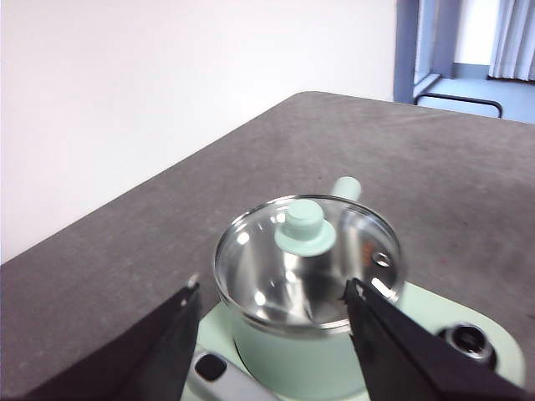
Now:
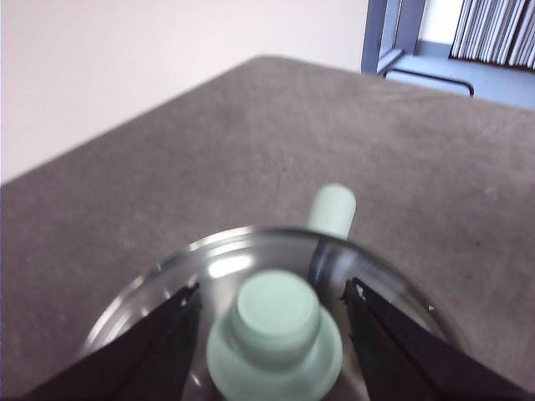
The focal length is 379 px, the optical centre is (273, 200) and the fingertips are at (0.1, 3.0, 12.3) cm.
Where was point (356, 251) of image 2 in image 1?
[351, 203]
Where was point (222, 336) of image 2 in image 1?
[281, 230]
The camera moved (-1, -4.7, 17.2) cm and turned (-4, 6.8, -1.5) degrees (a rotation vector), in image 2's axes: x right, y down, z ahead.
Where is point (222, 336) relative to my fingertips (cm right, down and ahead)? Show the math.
In image 1: (281, 230)
Lens distortion: small
Corrected for the turn = (281, 230) rotated by (4, -6.8, 1.5) degrees = (235, 203)
Parallax in y = 203 - 336 = -133 px
Pixels from centre = 203 - 200 = 3 px
Depth = (focal length * move down - pixels from centre * move ahead) / parallax = (379 * (-4.7) - 3 * 17.2) / (-133) = (-1781.3 - 51.6) / (-133) = -1832.9 / (-133) = 13.8 cm
Right of the camera = (x - centre x) * depth / focal length = (222 - 273) * 13.8 / 379 = -1.9 cm
Down from the camera = (y - centre y) * depth / focal length = (336 - 200) * 13.8 / 379 = 5.0 cm
From the fingertips = (right, down, depth) - fingertips = (-1.9, 5.0, 13.8) - (0.1, 3.0, 12.3) = (-2.0, 2.0, 1.5) cm
Would the fingertips close on that exact spot? no
